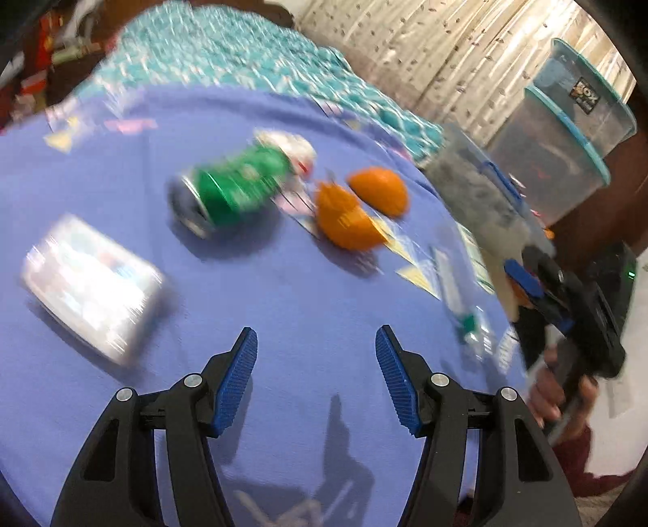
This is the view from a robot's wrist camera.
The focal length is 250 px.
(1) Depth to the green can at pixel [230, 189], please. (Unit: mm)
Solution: about 163 mm
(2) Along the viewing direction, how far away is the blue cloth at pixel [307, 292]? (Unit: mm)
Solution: about 215 mm
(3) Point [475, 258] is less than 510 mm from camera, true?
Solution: yes
